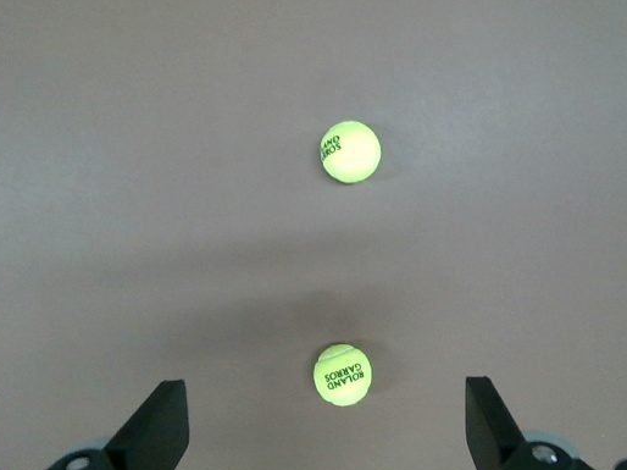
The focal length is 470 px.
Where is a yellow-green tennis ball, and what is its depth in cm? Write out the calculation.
Position in the image: (350, 151)
Opposite edges: (350, 121), (350, 182)
Size in the image = 182 - 121 = 61 px
Actual size ~ 6.6 cm
Distance = focal length * actual size / size in the image = 470 * 6.6 / 61 = 50.9 cm
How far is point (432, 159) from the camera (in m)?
0.56
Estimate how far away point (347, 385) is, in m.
0.52
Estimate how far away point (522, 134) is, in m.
0.56
